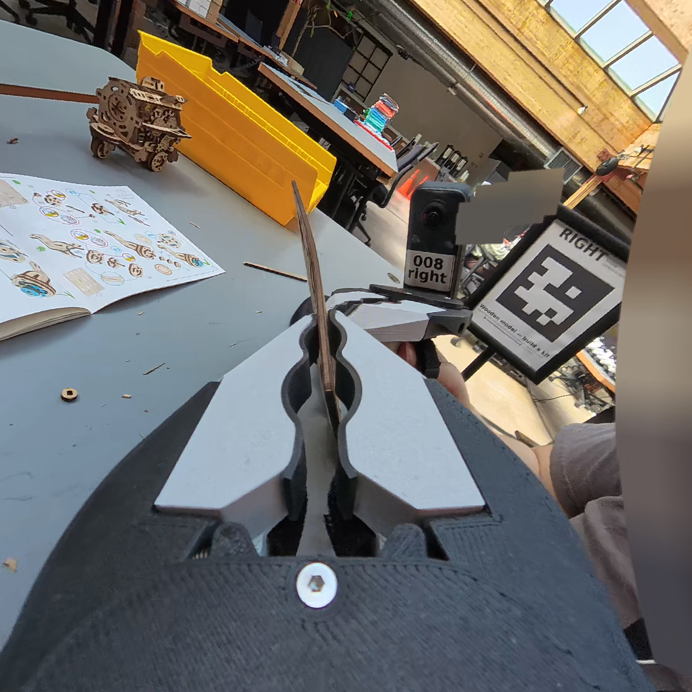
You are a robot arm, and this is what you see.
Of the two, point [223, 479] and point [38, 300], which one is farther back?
point [38, 300]

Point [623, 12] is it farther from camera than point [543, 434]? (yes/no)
yes

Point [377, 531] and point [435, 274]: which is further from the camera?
point [435, 274]

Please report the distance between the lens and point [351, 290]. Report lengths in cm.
approx. 23.8 cm

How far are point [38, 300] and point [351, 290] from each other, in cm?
approx. 19.1 cm

